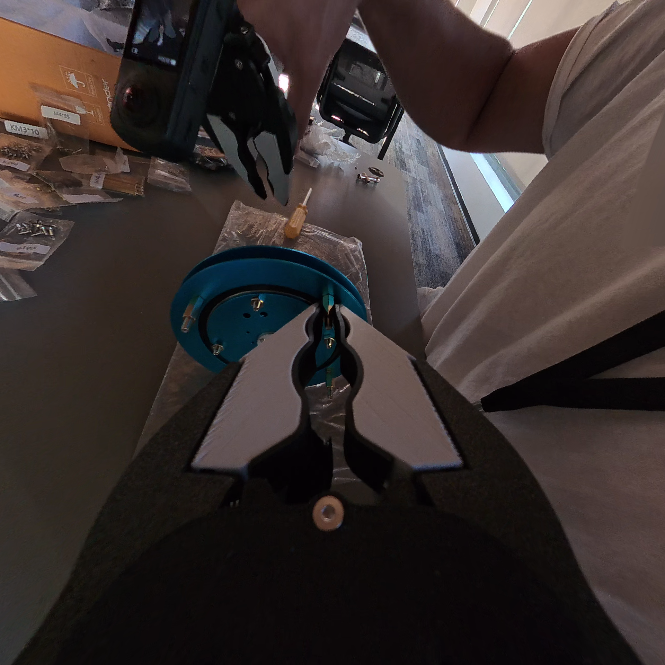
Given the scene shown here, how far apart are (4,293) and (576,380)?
0.37 m

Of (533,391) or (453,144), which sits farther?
(453,144)

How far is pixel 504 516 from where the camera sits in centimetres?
5.5

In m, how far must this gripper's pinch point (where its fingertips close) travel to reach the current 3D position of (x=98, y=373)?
0.17

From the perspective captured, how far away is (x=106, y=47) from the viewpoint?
350mm

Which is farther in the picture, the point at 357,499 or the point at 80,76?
the point at 80,76

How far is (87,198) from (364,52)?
2.13 metres

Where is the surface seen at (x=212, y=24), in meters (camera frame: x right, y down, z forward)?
(-0.067, -0.173, 0.156)

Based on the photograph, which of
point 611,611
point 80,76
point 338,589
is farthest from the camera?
point 80,76

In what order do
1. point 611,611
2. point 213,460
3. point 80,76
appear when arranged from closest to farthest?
point 213,460 < point 611,611 < point 80,76

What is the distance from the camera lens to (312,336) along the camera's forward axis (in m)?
0.11

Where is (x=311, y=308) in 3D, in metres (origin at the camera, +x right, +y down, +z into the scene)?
(-0.009, -0.011, 0.125)

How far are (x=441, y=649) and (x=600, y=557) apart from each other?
0.17m

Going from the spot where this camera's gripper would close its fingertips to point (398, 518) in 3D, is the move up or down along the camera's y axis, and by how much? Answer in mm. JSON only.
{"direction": "down", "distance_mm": 48}

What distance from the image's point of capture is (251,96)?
0.664 ft

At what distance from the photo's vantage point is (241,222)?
327 millimetres

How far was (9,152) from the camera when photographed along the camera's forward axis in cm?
26.5

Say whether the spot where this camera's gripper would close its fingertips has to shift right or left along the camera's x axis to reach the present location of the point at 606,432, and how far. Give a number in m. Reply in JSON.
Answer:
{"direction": "right", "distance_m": 0.147}

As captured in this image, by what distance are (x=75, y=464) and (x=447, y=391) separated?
202mm

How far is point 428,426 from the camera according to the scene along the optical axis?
2.85 inches

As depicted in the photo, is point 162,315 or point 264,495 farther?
point 162,315

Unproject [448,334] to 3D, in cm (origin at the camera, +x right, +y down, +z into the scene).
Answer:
(11.7, 0.2, 28.2)

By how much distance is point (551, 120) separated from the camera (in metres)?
0.25

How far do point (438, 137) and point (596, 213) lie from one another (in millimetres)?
216

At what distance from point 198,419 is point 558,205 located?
0.27 m

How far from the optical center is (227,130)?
24.7cm

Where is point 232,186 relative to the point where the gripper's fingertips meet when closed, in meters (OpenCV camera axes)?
(-0.130, -0.177, 0.213)
